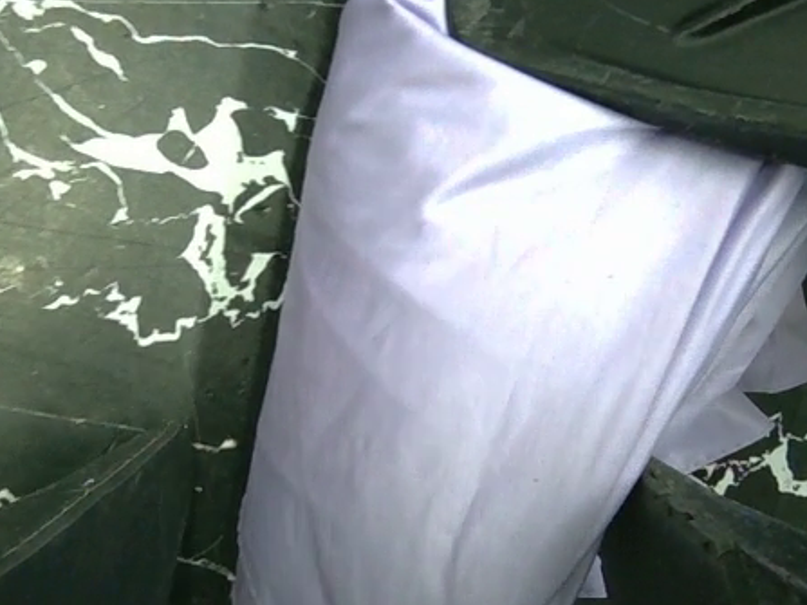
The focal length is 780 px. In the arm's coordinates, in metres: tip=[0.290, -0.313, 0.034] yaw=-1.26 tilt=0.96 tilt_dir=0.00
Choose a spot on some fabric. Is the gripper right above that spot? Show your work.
Fabric: at (544, 311)
Spot straight below the gripper: (381, 448)
Gap right in the picture ~ 0.009 m
Gap up in the picture ~ 0.023 m
Picture right, in the arm's axes = (cos(yaw), sin(yaw)) = (cos(-1.26), sin(-1.26)) = (0.306, -0.952)
Picture up, in the arm's axes = (-sin(yaw), cos(yaw)) = (0.952, 0.306)
Move = gap right * picture right + gap up * picture up = 0.009 * (0.306, -0.952) + 0.023 * (0.952, 0.306) = (0.025, -0.002) m
New position = tip + move = (0.290, -0.313) + (0.025, -0.002) = (0.315, -0.315) m
Distance to move = sqrt(0.025**2 + (-0.002)**2) = 0.025 m
Lined up (within 0.02 m)? 0.025 >= 0.02, so no
